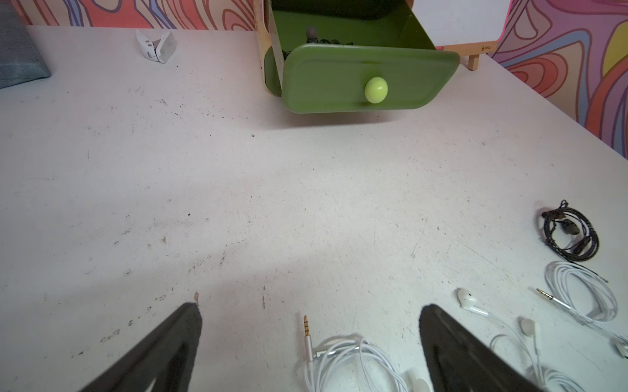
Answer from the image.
(1) Check which is nearer my gripper tips — the light-green knob or the white clip.
Solution: Nearer: the light-green knob
